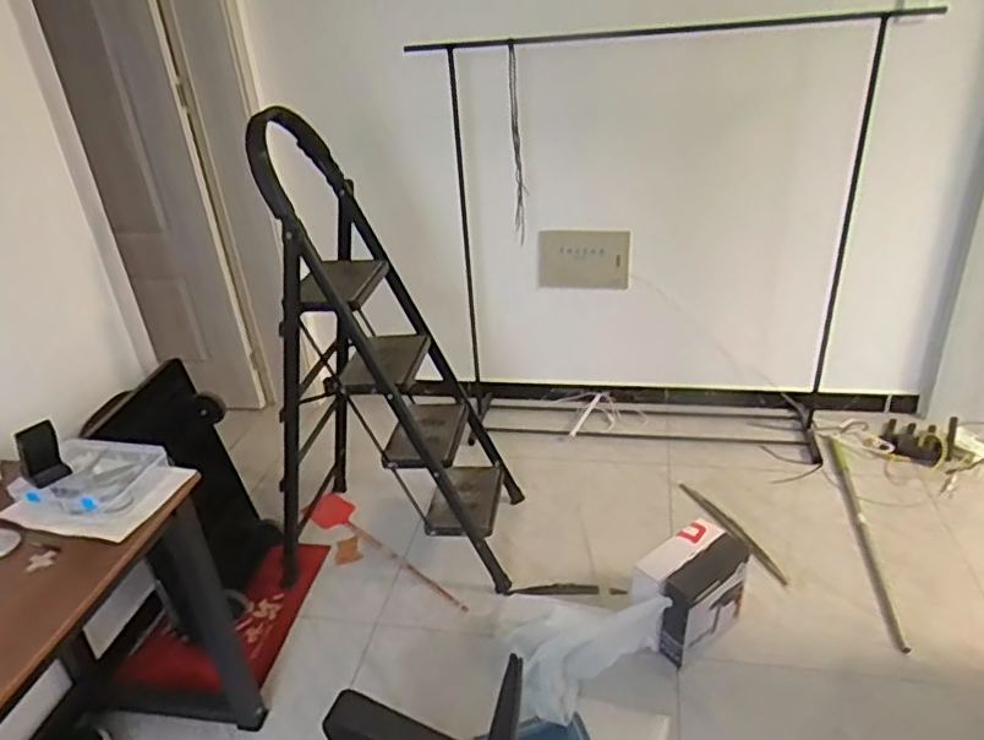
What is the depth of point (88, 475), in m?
1.301
